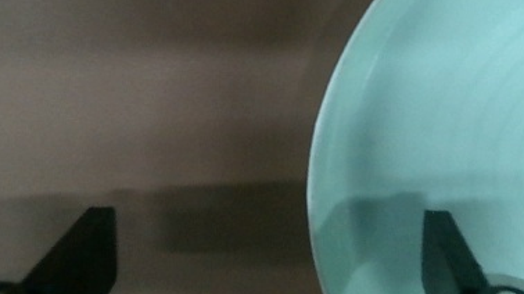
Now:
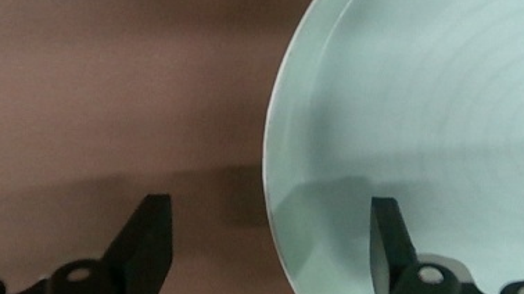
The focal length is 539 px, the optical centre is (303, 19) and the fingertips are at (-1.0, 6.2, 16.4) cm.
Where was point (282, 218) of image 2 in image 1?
[326, 237]
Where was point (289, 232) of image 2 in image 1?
[331, 251]
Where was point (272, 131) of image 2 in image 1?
[319, 143]
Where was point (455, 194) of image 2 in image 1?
[506, 216]
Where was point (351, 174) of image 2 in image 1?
[399, 191]
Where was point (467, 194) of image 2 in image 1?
[519, 217]
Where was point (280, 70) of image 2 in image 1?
[332, 78]
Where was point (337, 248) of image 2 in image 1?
[381, 270]
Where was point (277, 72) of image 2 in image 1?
[328, 81]
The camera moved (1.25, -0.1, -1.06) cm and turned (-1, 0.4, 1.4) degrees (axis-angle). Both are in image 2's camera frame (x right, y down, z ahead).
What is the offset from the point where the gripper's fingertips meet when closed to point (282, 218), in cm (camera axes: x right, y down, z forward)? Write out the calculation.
Match in image 1: (326, 237)
Lens distortion: small
Corrected for the turn = (326, 237) rotated by (1, -0.4, -1.4) degrees = (327, 225)
Disparity in x = 327 - 282 = 45 px
Pixels from centre = 327 - 303 = 24 px
Depth = (focal length × move right - pixels from centre × move ahead) / disparity = (539 × 1.25 - 24 × (-1.06)) / 45 = (673.75 - (-25.44)) / 45 = 699.19 / 45 = 15.5 cm
Right of the camera = (x - centre x) × depth / focal length = (282 - 303) × 15.5 / 539 = -0.6 cm
Down from the camera = (y - centre y) × depth / focal length = (218 - 19) × 15.5 / 539 = 5.7 cm
From the fingertips = (right, down, depth) - fingertips = (-0.6, 5.7, 15.5) - (-1.0, 6.2, 16.4) = (0.4, -0.5, -0.9) cm
Would the fingertips close on that exact spot? yes
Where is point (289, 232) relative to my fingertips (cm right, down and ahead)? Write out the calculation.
Match in image 1: (331, 251)
Lens distortion: small
Corrected for the turn = (331, 251) rotated by (1, -0.4, -1.4) degrees = (333, 239)
Disparity in x = 333 - 289 = 44 px
Pixels from centre = 333 - 303 = 30 px
Depth = (focal length × move right - pixels from centre × move ahead) / disparity = (539 × 1.25 - 30 × (-1.06)) / 44 = (673.75 - (-31.8)) / 44 = 705.55 / 44 = 16.0 cm
Right of the camera = (x - centre x) × depth / focal length = (289 - 303) × 16.0 / 539 = -0.4 cm
Down from the camera = (y - centre y) × depth / focal length = (232 - 19) × 16.0 / 539 = 6.3 cm
From the fingertips = (right, down, depth) - fingertips = (-0.4, 6.3, 16.0) - (-1.0, 6.2, 16.4) = (0.6, 0.1, -0.4) cm
Would the fingertips close on that exact spot? yes
